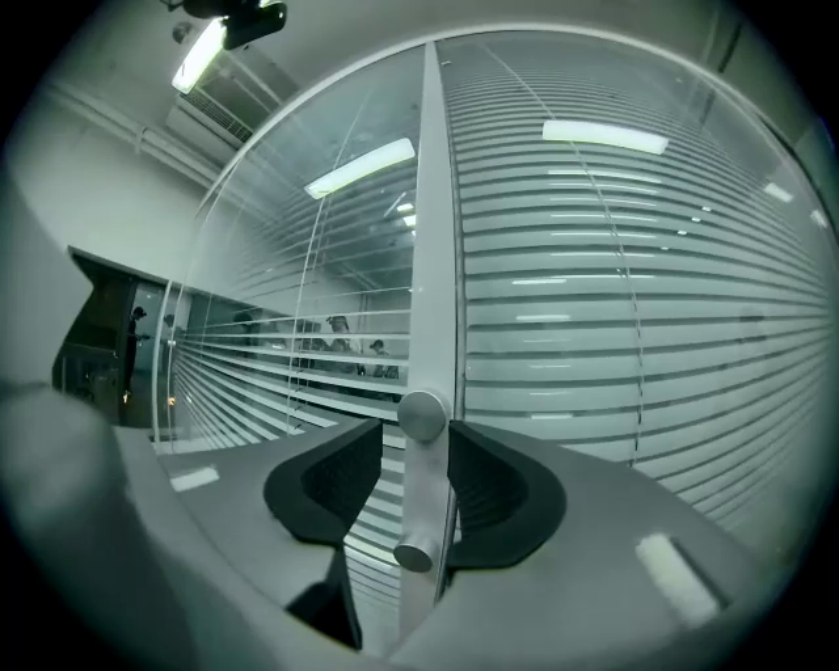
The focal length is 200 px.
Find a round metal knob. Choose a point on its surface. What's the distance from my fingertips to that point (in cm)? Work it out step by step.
Where the fingertips would meet: at (408, 422), depth ≈ 10.7 cm
Round metal knob: at (421, 414), depth ≈ 11.2 cm
Forward = object depth − fingertip depth = 11.2 − 10.7 = 0.5 cm
Right of the fingertips ≈ 0.8 cm
Down from the fingertips ≈ -0.2 cm
Total distance = √(forward² + right² + down²) = √(0.5² + 0.8² + (-0.2)²) = 1.0 cm
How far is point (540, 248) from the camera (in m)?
0.15
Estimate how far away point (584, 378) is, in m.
0.12
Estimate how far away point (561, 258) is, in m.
0.14
